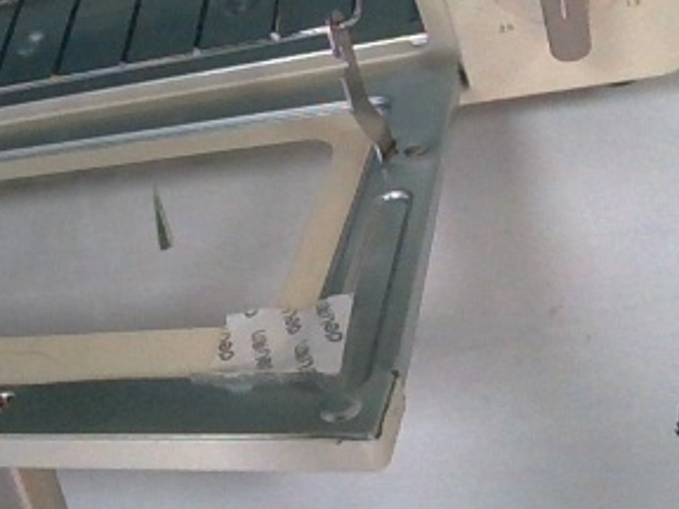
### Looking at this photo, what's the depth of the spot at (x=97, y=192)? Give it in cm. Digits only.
35.6

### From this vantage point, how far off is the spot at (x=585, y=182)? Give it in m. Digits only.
0.303

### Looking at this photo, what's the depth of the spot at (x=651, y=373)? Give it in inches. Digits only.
10.6

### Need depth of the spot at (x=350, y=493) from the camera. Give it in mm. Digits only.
272

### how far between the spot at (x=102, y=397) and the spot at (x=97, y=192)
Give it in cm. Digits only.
17.9

